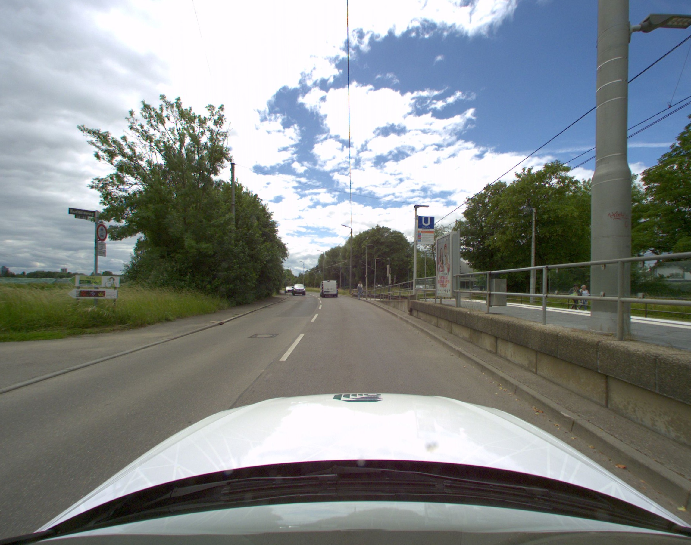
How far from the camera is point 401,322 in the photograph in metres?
11.2

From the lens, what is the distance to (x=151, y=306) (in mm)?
11290

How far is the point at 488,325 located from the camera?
557 cm

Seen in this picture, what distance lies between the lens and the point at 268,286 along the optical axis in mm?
28355

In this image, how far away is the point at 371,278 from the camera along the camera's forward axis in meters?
77.5

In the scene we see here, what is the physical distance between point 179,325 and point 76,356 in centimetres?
440

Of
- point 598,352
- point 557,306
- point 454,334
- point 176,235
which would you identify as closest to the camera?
point 598,352

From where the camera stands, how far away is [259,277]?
25.4 metres

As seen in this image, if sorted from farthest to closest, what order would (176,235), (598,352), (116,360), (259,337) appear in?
(176,235) > (259,337) > (116,360) > (598,352)

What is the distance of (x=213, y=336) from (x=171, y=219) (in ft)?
37.7

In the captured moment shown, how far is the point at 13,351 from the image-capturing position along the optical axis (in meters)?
6.63

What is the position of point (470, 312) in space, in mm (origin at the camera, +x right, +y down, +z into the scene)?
(2825, 891, 6521)

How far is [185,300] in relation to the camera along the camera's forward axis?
13.0m

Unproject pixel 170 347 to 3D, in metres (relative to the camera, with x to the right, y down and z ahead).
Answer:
(-4.40, 1.88, 7.42)

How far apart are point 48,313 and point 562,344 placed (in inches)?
492

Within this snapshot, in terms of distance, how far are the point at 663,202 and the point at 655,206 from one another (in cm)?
52

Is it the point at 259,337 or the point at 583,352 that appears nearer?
the point at 583,352

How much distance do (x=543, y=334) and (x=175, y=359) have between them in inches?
269

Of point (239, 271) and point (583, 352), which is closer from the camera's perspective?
point (583, 352)

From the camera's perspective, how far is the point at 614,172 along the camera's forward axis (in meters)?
3.50

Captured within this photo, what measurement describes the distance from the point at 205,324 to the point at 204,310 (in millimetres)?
2944

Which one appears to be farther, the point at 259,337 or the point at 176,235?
the point at 176,235

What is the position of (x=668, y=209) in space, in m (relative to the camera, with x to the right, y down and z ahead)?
(20.70, -3.95, 18.34)
